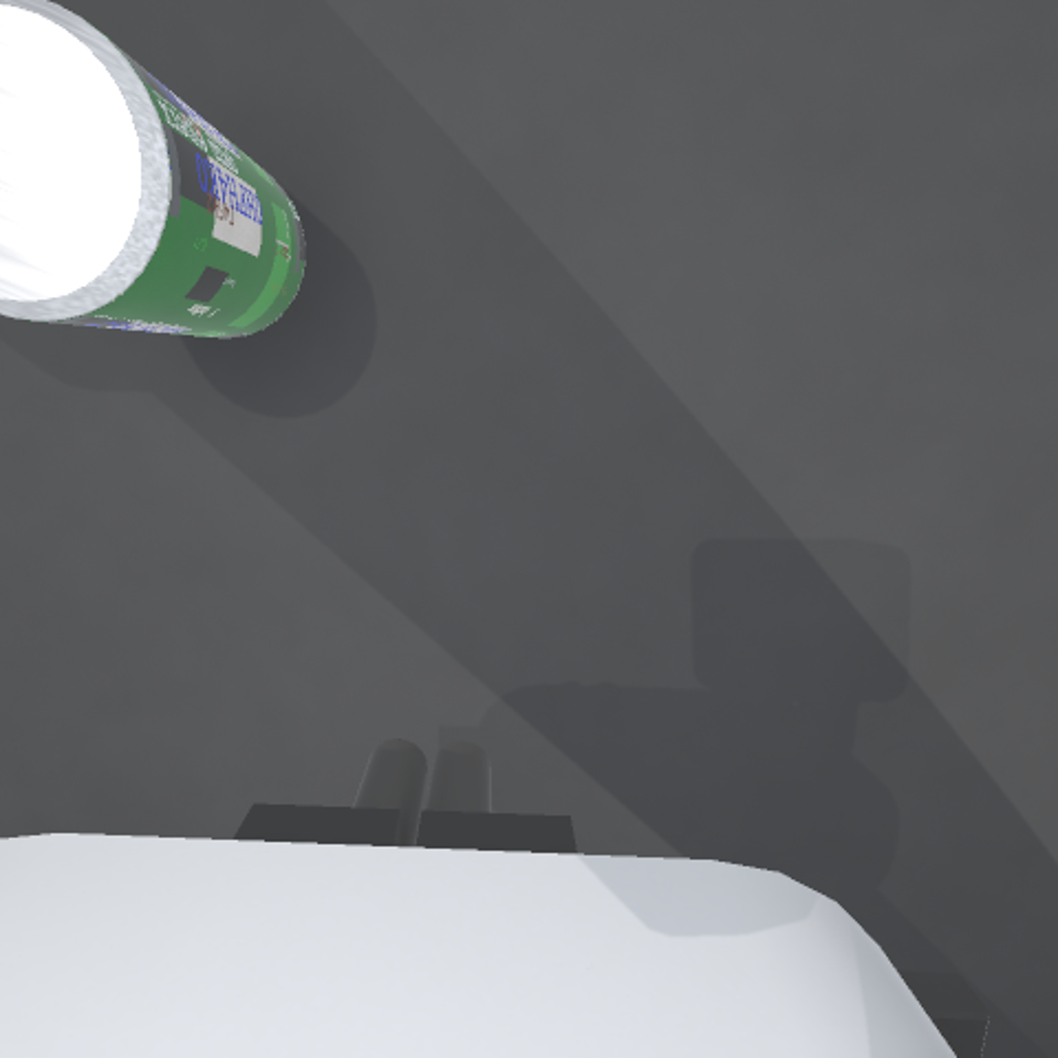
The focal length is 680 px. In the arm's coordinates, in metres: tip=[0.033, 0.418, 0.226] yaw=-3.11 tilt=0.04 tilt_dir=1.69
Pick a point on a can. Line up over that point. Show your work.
Can: at (73, 179)
Going straight down, the gripper lands at: (464, 544)
Error right in the image ≈ -0.081 m
Error up in the image ≈ 0.112 m
Image right, in the arm's axes = (cos(yaw), sin(yaw)) = (cos(-3.11), sin(-3.11)) = (-1.000, -0.032)
Image up, in the arm's axes = (-sin(yaw), cos(yaw)) = (0.032, -1.000)
Move = error right × image right + error up × image up = -0.081 × (-1.000, -0.032) + 0.112 × (0.032, -1.000) = (0.085, -0.109) m
Goal = tip + move = (0.033, 0.418) + (0.085, -0.109) = (0.118, 0.309) m
Length of the move = √(0.085² + (-0.109)²) = 0.138 m
Lined up before the move (within 0.02 m)? 0.138 ≥ 0.02, so no
